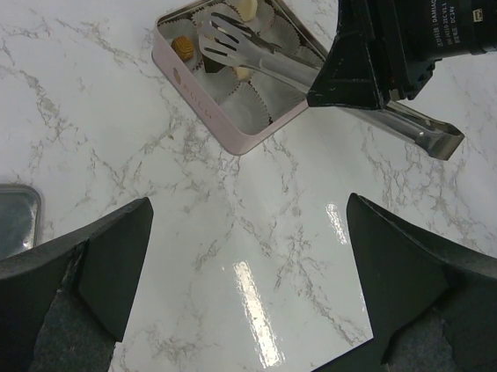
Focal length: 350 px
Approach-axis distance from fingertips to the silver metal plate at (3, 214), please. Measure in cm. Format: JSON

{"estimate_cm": 8.9}

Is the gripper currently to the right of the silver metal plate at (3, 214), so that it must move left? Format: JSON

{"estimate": true}

